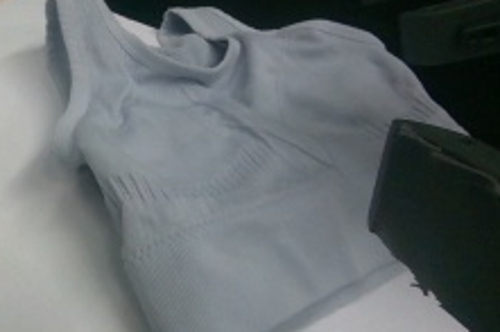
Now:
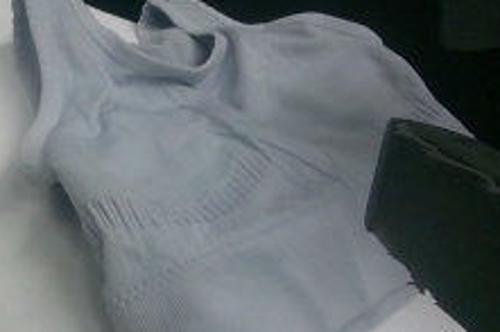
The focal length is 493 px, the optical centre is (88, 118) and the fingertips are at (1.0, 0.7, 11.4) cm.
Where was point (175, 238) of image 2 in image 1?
[183, 209]
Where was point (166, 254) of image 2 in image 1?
[175, 221]
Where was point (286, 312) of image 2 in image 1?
[278, 274]
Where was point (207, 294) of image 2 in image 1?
[208, 254]
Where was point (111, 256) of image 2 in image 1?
[129, 222]
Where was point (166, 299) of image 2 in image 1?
[173, 257]
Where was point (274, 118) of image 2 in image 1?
[280, 114]
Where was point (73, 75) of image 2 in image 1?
[99, 74]
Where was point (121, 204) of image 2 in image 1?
[138, 180]
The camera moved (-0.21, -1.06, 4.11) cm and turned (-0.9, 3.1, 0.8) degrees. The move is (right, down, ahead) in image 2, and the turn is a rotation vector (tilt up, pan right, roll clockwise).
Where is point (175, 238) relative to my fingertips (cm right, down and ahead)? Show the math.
Same point in image 1: (183, 209)
Lens distortion: small
Without the rotation = (183, 209) rotated by (0.9, -3.1, -0.8) degrees = (157, 199)
Shift in y = 199 - 238 = -39 px
Pixels from centre = 199 - 118 = 81 px
Depth = (focal length * move down - pixels from centre * move ahead) / shift = (493 * (-1.06) - 81 * 4.11) / (-39) = (-522.58 - 332.91) / (-39) = -855.49 / (-39) = 21.9 cm
Right of the camera = (x - centre x) * depth / focal length = (175 - 88) * 21.9 / 493 = 3.9 cm
Down from the camera = (y - centre y) * depth / focal length = (238 - 118) * 21.9 / 493 = 5.3 cm
Offset = (right, down, depth) - fingertips = (3.9, 5.3, 21.9) - (1.0, 0.7, 11.4) = (2.9, 4.6, 10.5) cm
Would closing now pinch that exact spot? no
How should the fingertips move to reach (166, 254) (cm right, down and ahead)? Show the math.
Same point in image 1: (175, 221)
Lens distortion: small
Without the rotation = (175, 221) rotated by (0.9, -3.1, -0.8) degrees = (149, 211)
Shift in y = 211 - 254 = -43 px
Pixels from centre = 211 - 118 = 93 px
Depth = (focal length * move down - pixels from centre * move ahead) / shift = (493 * (-1.06) - 93 * 4.11) / (-43) = (-522.58 - 382.23) / (-43) = -904.81 / (-43) = 21.0 cm
Right of the camera = (x - centre x) * depth / focal length = (166 - 88) * 21.0 / 493 = 3.3 cm
Down from the camera = (y - centre y) * depth / focal length = (254 - 118) * 21.0 / 493 = 5.8 cm
Offset = (right, down, depth) - fingertips = (3.3, 5.8, 21.0) - (1.0, 0.7, 11.4) = (2.3, 5.1, 9.6) cm
Would closing now pinch that exact spot? no
